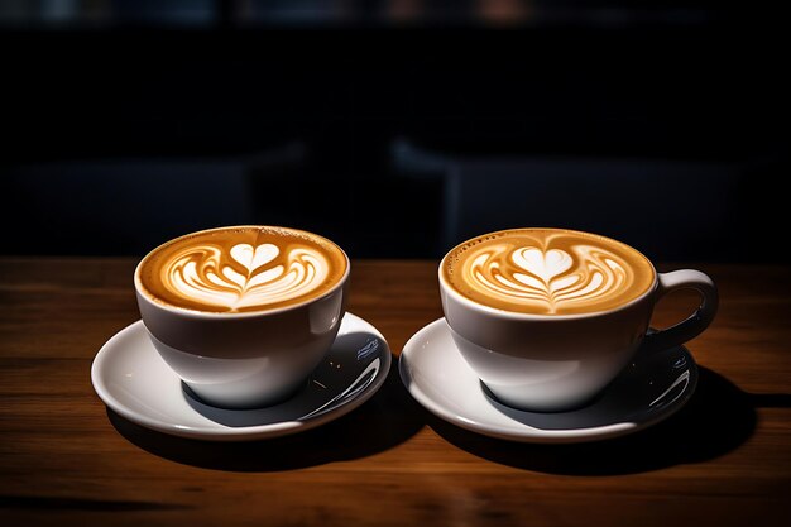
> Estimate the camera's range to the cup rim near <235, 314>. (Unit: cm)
The depth is 62.2 centimetres.
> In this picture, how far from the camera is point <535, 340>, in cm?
62.5 centimetres, roughly.
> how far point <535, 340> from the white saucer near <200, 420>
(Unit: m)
About 0.168 metres apart.
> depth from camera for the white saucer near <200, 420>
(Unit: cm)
It's 64.6 centimetres away.
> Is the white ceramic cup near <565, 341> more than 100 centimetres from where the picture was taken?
nope
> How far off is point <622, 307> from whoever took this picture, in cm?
Looks like 62.5 centimetres.
